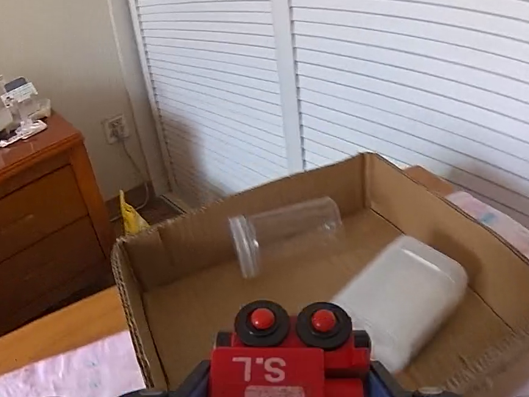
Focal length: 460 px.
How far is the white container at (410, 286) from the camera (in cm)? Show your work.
True size ≈ 6.5 cm
Opposite edges: (369, 263), (436, 330)
Apparent size = √((436 − 369)² + (330 − 263)²) = 95 px
Distance = focal length × true size / apparent size = 460 × 6.5 / 95 = 31.5 cm
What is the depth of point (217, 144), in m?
1.180
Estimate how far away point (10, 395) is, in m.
0.319
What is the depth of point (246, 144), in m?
1.054
